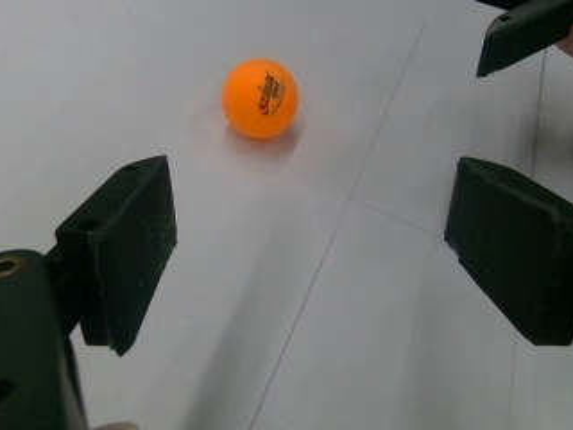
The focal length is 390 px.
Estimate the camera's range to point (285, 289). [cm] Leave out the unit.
17.1
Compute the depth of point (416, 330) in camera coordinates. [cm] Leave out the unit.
16.8
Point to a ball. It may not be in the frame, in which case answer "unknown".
(260, 99)
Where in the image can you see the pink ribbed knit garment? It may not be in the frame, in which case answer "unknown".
unknown
